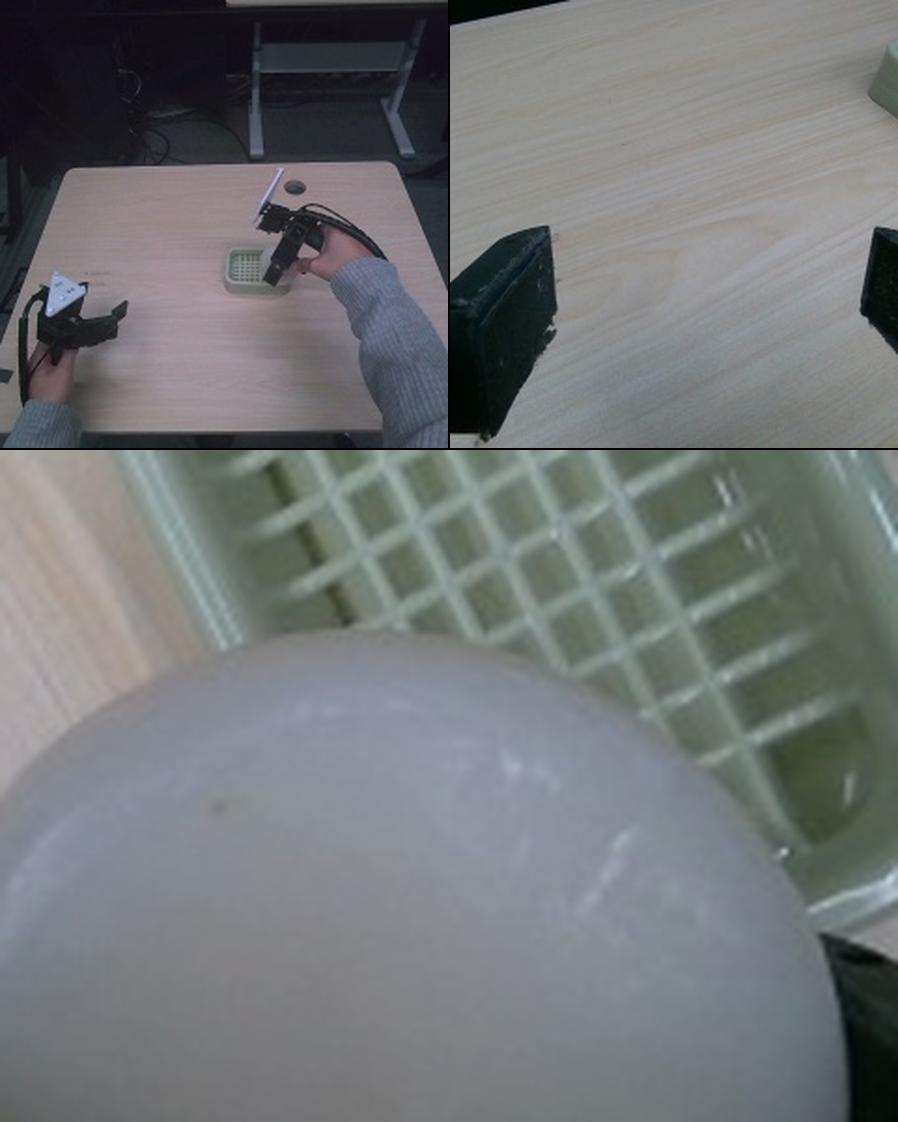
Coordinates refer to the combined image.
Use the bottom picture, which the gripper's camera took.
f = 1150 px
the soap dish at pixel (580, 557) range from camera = 17.3 centimeters
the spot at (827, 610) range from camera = 17.1 centimeters
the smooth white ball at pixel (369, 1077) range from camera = 7.1 centimeters
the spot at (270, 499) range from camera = 16.9 centimeters
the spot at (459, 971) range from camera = 7.2 centimeters
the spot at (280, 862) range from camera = 7.0 centimeters
